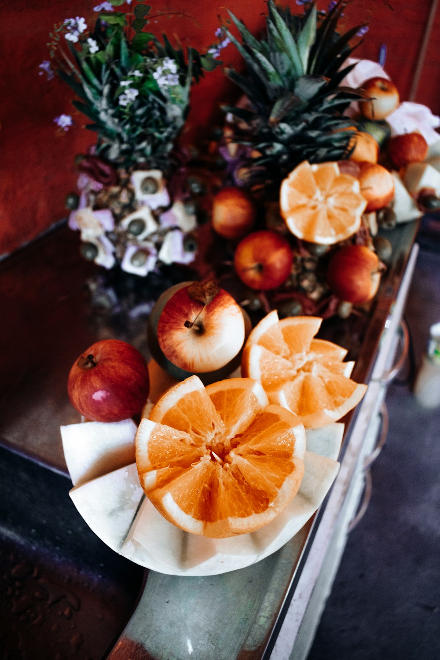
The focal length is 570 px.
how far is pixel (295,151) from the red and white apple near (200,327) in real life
Just about 21.5 cm.
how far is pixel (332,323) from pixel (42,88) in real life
Best guess: 34.1 cm.
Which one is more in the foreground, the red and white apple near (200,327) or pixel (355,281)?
The red and white apple near (200,327).
